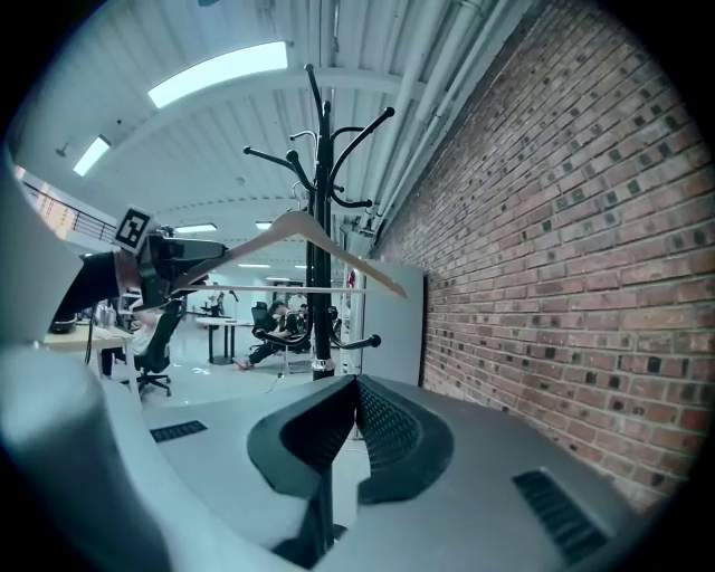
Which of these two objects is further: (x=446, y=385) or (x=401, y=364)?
(x=401, y=364)

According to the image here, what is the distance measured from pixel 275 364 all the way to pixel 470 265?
330.8 centimetres

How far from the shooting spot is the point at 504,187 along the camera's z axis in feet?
2.039

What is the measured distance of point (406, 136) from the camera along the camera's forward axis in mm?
1196

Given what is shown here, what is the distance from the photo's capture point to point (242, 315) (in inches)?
131.15

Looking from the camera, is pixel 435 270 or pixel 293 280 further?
pixel 293 280

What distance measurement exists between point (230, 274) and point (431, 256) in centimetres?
421.9

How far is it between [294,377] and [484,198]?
9.967 feet

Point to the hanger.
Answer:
(303,229)

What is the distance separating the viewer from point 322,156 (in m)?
0.365

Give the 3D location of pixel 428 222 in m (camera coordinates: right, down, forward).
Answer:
(0.650, -0.588, 1.453)

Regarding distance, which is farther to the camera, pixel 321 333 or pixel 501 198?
pixel 501 198

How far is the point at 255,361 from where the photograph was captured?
2490 mm

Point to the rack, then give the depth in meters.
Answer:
(321, 169), 0.362 meters

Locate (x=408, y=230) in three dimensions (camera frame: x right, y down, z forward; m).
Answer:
(0.607, -0.676, 1.964)

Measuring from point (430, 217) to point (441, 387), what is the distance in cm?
140.8

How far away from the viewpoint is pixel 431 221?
1.399 metres

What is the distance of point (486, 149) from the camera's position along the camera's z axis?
688 mm

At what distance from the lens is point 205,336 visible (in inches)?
102.96
